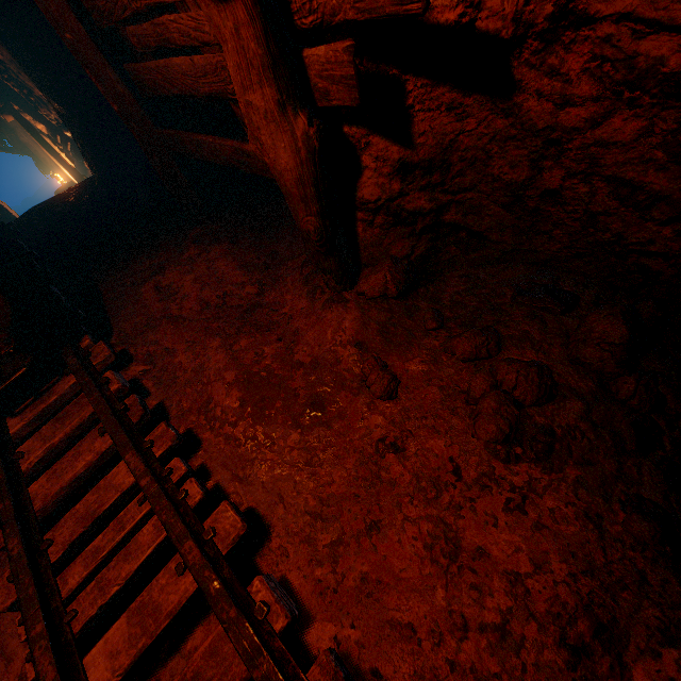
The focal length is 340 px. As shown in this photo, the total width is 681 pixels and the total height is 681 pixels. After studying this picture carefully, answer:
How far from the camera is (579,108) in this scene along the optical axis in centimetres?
148

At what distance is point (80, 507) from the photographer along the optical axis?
2023 mm

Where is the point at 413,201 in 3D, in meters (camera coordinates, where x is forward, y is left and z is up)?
(2.17, -0.47, 0.89)

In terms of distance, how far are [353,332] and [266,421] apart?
33.0 inches

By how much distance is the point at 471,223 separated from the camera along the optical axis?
7.37 feet

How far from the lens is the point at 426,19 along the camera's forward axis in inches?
56.6

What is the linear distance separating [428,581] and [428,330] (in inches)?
54.8

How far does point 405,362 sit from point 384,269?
66 cm

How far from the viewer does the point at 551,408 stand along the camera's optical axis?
5.83 feet

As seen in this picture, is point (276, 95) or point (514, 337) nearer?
point (276, 95)

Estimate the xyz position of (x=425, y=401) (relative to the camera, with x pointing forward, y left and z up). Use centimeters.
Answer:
(201, -50, -36)

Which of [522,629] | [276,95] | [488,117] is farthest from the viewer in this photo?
[488,117]

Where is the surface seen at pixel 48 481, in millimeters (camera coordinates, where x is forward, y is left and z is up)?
(2195, 1883, -909)

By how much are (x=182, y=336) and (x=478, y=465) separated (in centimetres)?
263

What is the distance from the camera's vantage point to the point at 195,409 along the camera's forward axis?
2.57m

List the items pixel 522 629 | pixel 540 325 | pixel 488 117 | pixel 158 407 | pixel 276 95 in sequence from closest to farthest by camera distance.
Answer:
pixel 522 629, pixel 276 95, pixel 488 117, pixel 540 325, pixel 158 407

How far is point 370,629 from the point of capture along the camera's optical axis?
1.47 m

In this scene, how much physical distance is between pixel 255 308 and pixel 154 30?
1.99 m

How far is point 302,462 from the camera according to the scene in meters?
2.05

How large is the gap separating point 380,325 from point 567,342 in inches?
43.3

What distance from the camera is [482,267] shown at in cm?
246

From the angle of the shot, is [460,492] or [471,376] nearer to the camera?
[460,492]

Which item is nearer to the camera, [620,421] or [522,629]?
[522,629]
